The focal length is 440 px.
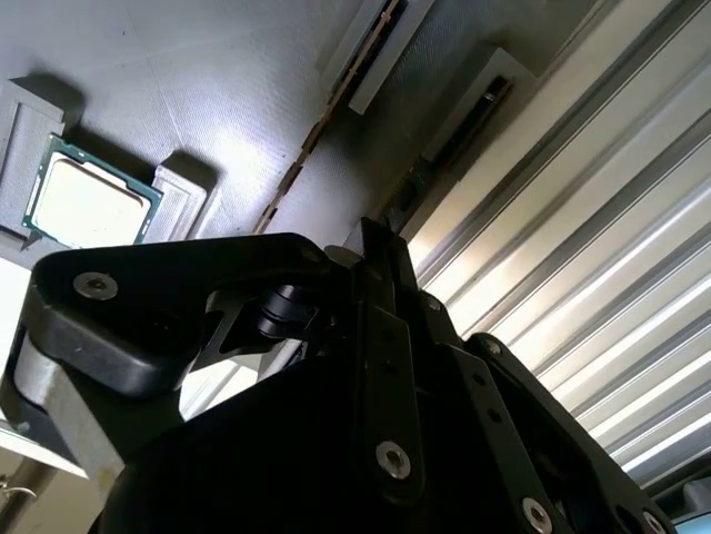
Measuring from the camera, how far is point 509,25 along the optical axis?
13.3cm

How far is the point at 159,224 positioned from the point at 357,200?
70mm

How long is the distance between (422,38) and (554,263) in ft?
0.34

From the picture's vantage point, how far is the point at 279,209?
0.525ft

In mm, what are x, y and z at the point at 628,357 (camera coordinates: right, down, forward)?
(130, 44, 207)

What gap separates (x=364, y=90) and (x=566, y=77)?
0.231 ft

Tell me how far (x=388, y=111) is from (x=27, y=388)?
121mm

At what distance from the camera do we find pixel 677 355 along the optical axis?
207 millimetres

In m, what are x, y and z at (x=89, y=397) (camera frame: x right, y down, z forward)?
(-0.040, 0.020, 0.066)

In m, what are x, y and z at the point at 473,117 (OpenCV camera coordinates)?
(0.036, -0.045, 0.132)

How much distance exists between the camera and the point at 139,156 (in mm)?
150

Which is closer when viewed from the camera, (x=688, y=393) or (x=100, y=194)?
(x=100, y=194)

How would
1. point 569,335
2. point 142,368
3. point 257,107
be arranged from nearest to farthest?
point 142,368
point 257,107
point 569,335

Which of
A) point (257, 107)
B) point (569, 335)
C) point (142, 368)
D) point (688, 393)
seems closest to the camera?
point (142, 368)

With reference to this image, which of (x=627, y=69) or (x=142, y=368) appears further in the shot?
(x=627, y=69)

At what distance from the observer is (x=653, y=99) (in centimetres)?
15.0

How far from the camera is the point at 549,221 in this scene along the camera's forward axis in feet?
0.56

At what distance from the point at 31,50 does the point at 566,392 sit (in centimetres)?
25.5

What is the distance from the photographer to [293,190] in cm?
15.7

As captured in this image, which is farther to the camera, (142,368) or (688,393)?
(688,393)

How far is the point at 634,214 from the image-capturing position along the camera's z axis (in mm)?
171

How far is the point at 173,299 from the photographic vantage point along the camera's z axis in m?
0.08

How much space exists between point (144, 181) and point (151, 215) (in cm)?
1.4
